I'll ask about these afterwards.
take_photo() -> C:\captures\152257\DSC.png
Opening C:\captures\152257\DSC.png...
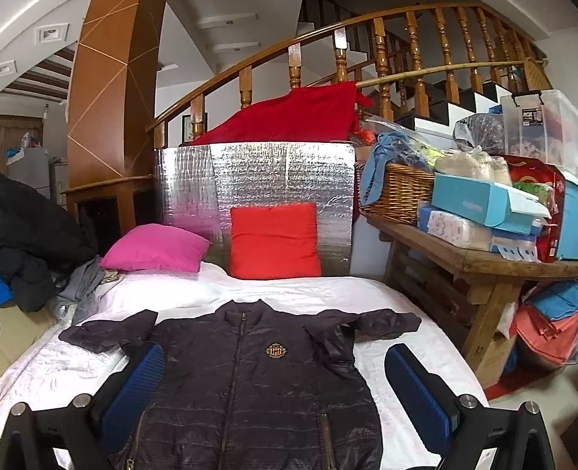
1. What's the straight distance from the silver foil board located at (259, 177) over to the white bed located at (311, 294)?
Close to 627 millimeters.
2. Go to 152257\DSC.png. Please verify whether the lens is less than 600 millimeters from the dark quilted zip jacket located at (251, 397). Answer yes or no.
yes
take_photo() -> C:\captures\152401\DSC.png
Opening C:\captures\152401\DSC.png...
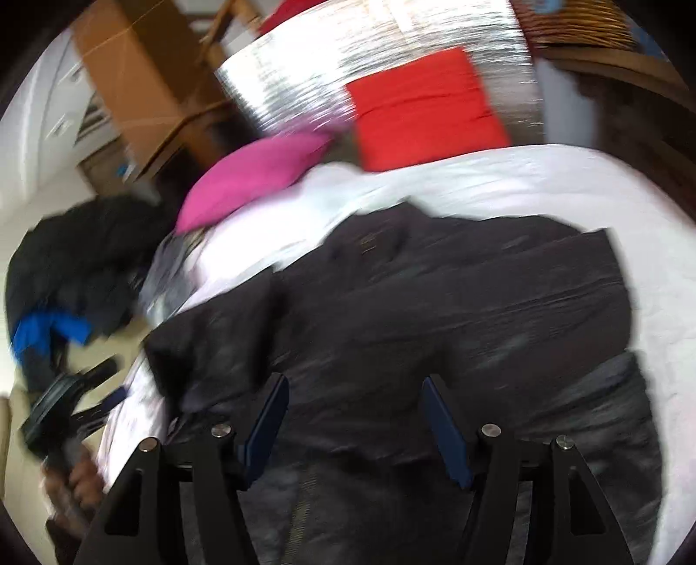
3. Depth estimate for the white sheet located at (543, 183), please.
About 322 millimeters.
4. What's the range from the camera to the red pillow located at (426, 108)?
Maybe 531 millimeters.
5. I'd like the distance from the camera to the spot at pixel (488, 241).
That's 258 millimeters.
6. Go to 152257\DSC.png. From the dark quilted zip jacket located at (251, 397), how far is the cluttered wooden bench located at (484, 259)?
That's roughly 617 millimeters.
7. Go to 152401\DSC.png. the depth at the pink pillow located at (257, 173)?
Roughly 486 millimeters from the viewpoint.
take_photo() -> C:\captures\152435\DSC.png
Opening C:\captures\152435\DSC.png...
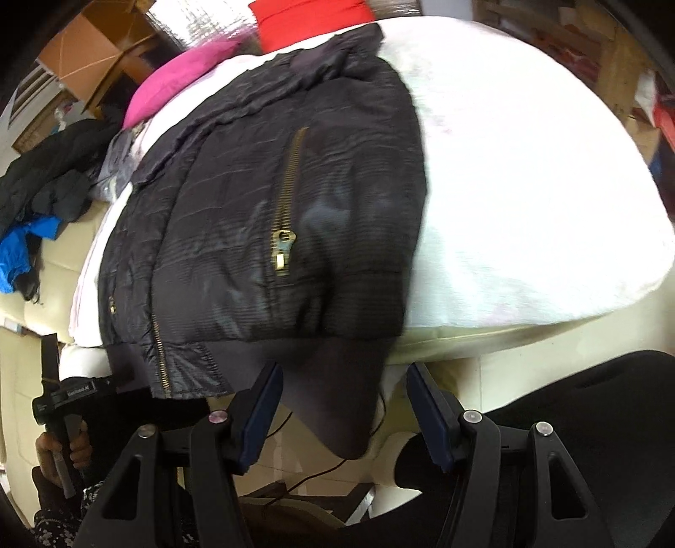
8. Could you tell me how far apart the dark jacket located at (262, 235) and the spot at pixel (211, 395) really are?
About 179 millimeters, straight-line.
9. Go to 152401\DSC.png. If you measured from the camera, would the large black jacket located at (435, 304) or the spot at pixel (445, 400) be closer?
Should be the spot at pixel (445, 400).
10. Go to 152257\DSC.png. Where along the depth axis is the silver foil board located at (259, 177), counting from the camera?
I'd say 1245 millimeters.
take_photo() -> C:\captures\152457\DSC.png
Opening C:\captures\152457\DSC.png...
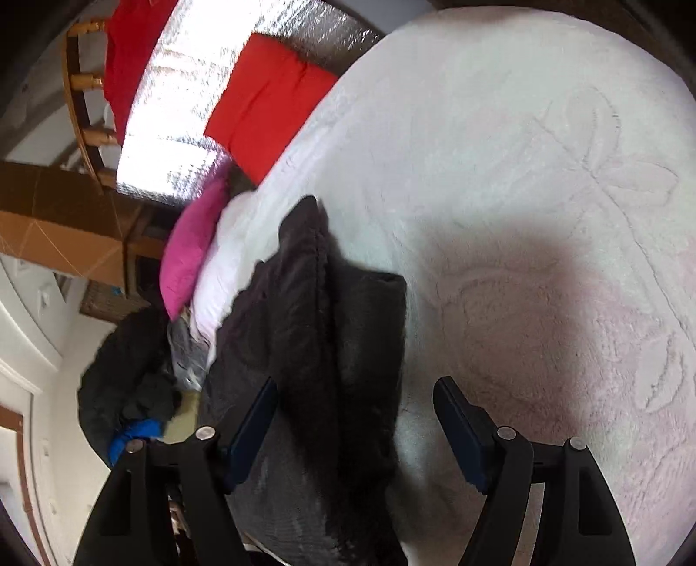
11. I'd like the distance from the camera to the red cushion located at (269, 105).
I'd estimate 532 millimeters.
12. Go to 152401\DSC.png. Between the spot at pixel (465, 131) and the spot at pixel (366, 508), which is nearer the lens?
The spot at pixel (366, 508) sits closer.
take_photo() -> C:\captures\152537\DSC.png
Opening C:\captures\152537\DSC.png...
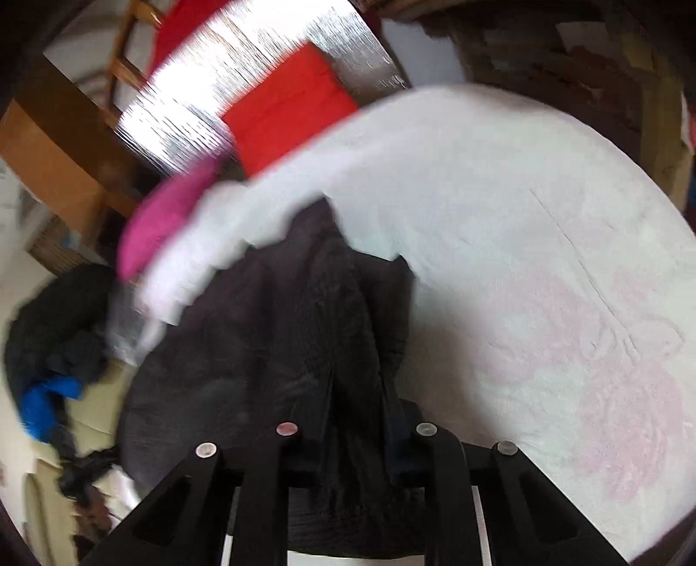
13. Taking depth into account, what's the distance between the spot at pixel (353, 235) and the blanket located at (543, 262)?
The distance is about 168 millimeters.
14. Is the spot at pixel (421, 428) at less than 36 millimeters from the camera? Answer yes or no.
no
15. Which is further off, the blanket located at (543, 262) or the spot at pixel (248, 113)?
It's the spot at pixel (248, 113).
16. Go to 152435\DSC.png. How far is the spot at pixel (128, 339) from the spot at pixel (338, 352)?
About 296 millimeters, straight-line.
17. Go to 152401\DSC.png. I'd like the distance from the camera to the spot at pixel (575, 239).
The spot at pixel (575, 239) sits about 196 millimeters away.
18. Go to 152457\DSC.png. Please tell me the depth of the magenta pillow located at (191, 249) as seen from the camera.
I'd say 595 millimeters.
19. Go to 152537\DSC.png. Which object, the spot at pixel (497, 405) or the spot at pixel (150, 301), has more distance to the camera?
Probably the spot at pixel (150, 301).
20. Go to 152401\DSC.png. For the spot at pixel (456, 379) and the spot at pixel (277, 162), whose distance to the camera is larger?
The spot at pixel (277, 162) is further away.
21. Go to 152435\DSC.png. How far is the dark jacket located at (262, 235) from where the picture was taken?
174 millimeters, roughly.
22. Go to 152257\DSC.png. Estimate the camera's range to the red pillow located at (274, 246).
The camera is 1149 millimeters from the red pillow located at (274, 246).
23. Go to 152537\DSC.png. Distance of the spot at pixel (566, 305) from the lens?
The spot at pixel (566, 305) sits about 116 millimeters away.
